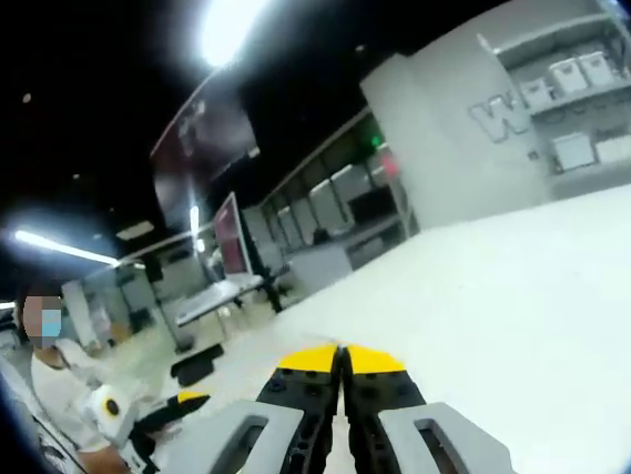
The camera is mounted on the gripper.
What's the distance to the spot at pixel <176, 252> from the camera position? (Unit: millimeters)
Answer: Roughly 4121 millimeters.
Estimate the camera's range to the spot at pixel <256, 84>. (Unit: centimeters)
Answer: Its depth is about 241.5 centimeters.
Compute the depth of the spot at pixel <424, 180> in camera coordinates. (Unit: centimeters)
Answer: The camera is 268.7 centimeters from the spot at pixel <424, 180>.
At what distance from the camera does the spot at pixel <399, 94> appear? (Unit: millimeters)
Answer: Estimated at 2512 millimeters.
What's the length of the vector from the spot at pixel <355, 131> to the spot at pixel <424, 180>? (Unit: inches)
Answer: Around 61.5 inches.
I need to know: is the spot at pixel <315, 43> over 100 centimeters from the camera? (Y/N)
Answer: Y
